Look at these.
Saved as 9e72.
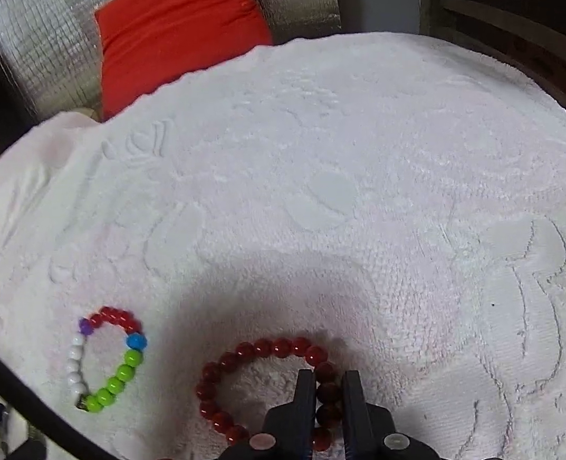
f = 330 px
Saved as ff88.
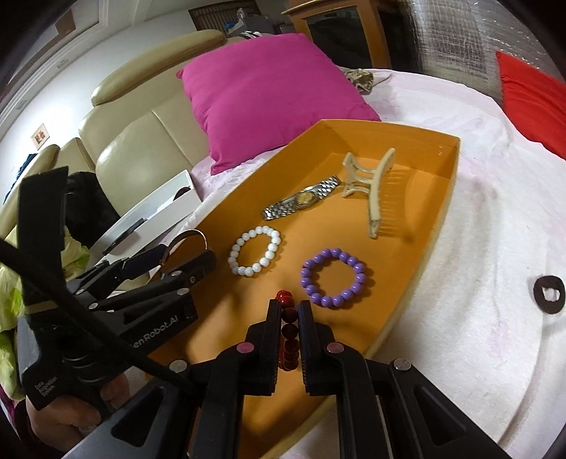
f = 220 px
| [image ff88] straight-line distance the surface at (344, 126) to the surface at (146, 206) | 18 in. |
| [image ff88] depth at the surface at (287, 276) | 8 in. |
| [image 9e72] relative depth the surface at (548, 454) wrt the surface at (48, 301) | -5 in. |
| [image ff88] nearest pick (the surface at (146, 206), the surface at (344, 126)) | The surface at (344, 126). |
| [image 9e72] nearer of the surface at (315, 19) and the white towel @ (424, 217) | The white towel @ (424, 217). |
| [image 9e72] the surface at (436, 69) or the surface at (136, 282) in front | The surface at (136, 282). |
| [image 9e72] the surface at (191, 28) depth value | 23 in. |
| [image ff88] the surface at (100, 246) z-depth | 15 in. |
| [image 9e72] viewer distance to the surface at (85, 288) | 8 in. |
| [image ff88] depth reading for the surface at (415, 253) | 7 in. |
